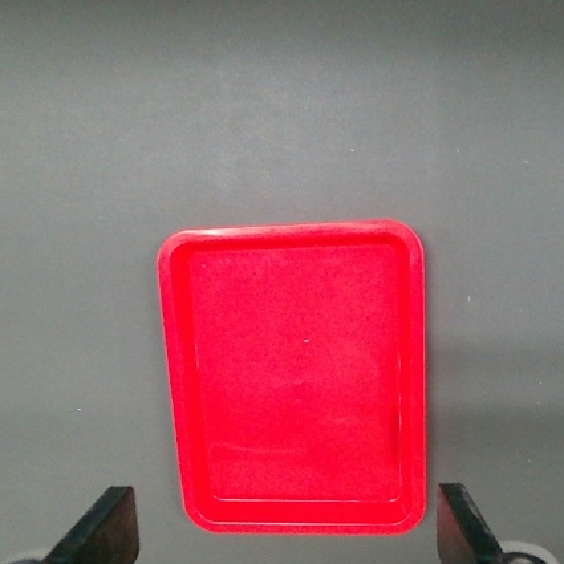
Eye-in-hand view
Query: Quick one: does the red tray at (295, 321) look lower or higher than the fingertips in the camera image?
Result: higher
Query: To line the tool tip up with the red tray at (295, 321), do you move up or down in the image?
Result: up
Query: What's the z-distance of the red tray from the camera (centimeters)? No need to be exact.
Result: approx. 54 cm
